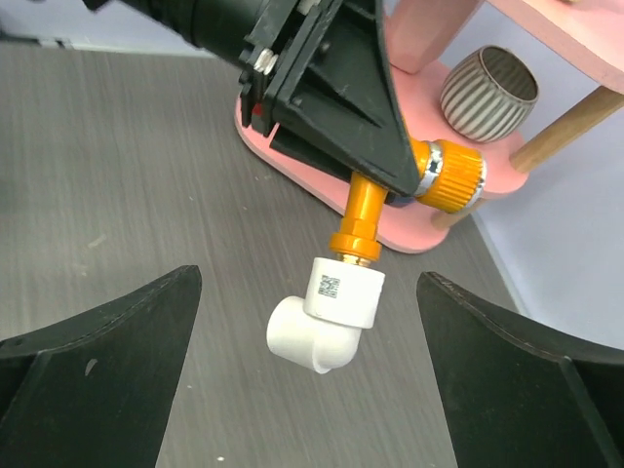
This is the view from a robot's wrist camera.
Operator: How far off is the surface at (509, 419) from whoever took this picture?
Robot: 7.9 cm.
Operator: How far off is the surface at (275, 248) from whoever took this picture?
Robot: 52.3 cm.
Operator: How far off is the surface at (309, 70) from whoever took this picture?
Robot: 16.7 cm.
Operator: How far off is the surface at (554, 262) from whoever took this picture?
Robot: 60.8 cm.
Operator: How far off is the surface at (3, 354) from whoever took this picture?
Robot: 6.6 cm.
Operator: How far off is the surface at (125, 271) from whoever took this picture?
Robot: 44.0 cm.
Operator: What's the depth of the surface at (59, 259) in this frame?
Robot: 42.1 cm.
